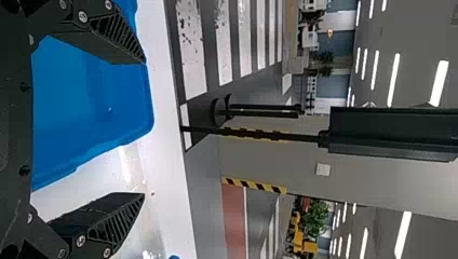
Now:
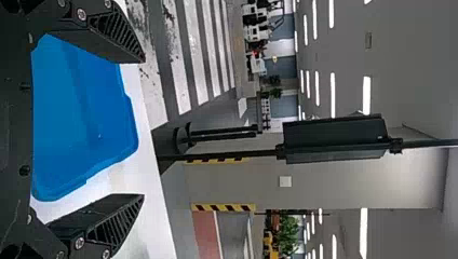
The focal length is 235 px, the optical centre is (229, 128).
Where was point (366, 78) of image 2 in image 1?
[443, 62]
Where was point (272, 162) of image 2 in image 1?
[312, 147]
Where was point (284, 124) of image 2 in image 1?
[332, 108]
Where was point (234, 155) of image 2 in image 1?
[271, 136]
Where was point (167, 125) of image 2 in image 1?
[206, 95]
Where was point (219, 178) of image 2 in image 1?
[253, 156]
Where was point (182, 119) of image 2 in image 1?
[221, 90]
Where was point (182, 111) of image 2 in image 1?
[222, 82]
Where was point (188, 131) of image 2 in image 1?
[227, 103]
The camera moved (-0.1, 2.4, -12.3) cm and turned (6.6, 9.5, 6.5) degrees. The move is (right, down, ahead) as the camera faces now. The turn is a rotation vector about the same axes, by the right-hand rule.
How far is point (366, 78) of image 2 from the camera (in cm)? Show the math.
Same point in image 1: (443, 62)
Lens distortion: small
With the camera's turn undone = (443, 62) rotated by (-6.6, -9.5, -6.5) degrees = (370, 78)
Disparity in x = 370 - 366 = 4 px, too small to triangulate
Estimated depth: about 397.6 cm
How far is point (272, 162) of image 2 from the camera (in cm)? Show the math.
Same point in image 1: (312, 147)
Lens distortion: small
With the camera's turn undone = (312, 147) rotated by (-6.6, -9.5, -6.5) degrees = (274, 166)
Disparity in y = 166 - 162 = 4 px, too small to triangulate
Estimated depth: about 254.5 cm
